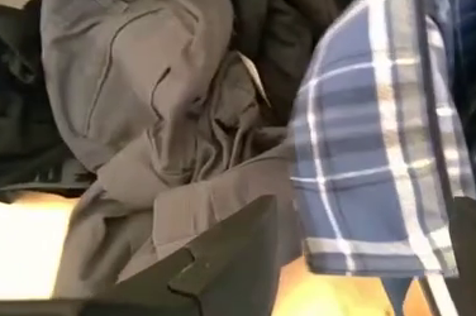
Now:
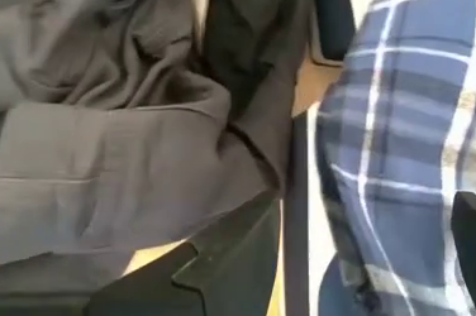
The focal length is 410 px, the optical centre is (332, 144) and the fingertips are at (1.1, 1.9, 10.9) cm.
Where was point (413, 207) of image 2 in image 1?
[368, 187]
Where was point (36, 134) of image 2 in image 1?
[170, 211]
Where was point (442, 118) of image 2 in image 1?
[370, 113]
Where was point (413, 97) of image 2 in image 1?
[339, 109]
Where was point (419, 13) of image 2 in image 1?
[336, 41]
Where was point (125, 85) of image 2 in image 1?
[223, 155]
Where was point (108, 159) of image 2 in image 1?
[217, 214]
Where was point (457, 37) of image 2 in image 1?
[360, 49]
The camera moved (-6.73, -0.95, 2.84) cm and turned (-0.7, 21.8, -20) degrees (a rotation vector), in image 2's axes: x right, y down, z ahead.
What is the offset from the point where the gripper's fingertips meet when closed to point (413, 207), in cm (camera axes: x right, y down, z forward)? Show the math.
Same point in image 1: (368, 187)
Lens distortion: small
With the camera's turn undone = (368, 187) rotated by (0.7, -21.8, 20) degrees = (194, 166)
Disparity in x = 194 - 413 = -219 px
Pixels from centre = 194 - 332 = -138 px
Depth = (focal length · move right - pixels from centre · move ahead) / disparity = (410 · (-6.73) - (-138) · 2.84) / (-219) = (-2759.3 - (-391.92)) / (-219) = -2367.38 / (-219) = 10.8 cm
Right of the camera = (x - centre x) · depth / focal length = (413 - 332) · 10.8 / 410 = 2.1 cm
Down from the camera = (y - centre y) · depth / focal length = (207 - 144) · 10.8 / 410 = 1.7 cm
From the fingertips = (right, down, depth) - fingertips = (2.1, 1.7, 10.8) - (1.1, 1.9, 10.9) = (1.0, -0.2, -0.1) cm
If I closed now, would that point be between the fingertips? yes
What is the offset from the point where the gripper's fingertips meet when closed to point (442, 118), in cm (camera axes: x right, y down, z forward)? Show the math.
Same point in image 1: (370, 113)
Lens distortion: small
With the camera's turn undone = (370, 113) rotated by (0.7, -21.8, 20) degrees = (224, 94)
Disparity in x = 224 - 442 = -218 px
Pixels from centre = 224 - 332 = -108 px
Depth = (focal length · move right - pixels from centre · move ahead) / disparity = (410 · (-6.73) - (-108) · 2.84) / (-218) = (-2759.3 - (-306.72)) / (-218) = -2452.58 / (-218) = 11.3 cm
Right of the camera = (x - centre x) · depth / focal length = (442 - 332) · 11.3 / 410 = 3.0 cm
Down from the camera = (y - centre y) · depth / focal length = (118 - 144) · 11.3 / 410 = -0.7 cm
From the fingertips = (right, down, depth) - fingertips = (3.0, -0.7, 11.3) - (1.1, 1.9, 10.9) = (1.9, -2.6, 0.4) cm
If I closed now, would that point be between the fingertips? no
